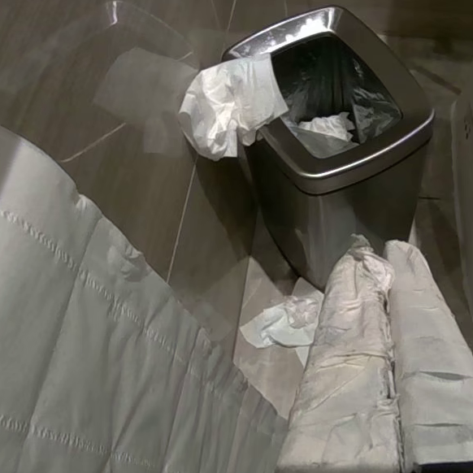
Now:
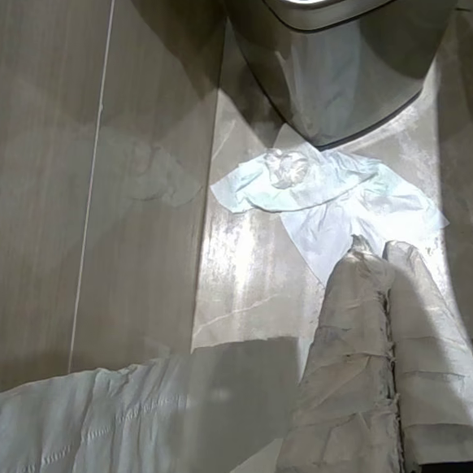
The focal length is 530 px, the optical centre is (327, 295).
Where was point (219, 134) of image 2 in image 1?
[248, 289]
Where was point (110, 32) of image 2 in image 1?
[187, 199]
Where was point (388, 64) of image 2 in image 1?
[375, 225]
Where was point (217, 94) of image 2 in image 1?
[248, 260]
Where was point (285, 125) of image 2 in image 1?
[300, 279]
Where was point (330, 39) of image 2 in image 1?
[331, 202]
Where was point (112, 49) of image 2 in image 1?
[187, 210]
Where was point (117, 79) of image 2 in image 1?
[188, 229]
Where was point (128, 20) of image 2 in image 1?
[198, 195]
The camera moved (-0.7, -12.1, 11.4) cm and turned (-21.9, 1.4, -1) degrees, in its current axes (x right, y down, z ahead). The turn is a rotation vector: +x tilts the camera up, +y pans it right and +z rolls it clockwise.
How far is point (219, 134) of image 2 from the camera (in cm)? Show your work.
Same point in image 1: (248, 289)
Lens distortion: small
With the camera's turn undone = (248, 289) rotated by (21.9, -1.4, 1) degrees = (229, 73)
Parallax in y = 73 − 134 = -61 px
Pixels from centre = 73 − 295 = -222 px
Depth = (focal length × move down − pixels from centre × move ahead) ÷ parallax = (530 × (-12.1) − (-222) × 11.4) ÷ (-61) = (-6413 − (-2530.8)) ÷ (-61) = -3882.2 ÷ (-61) = 63.6 cm
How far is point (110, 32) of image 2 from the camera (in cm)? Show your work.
Same point in image 1: (187, 199)
Lens distortion: too large to triangulate
Depth by eye ≈ 36.4 cm
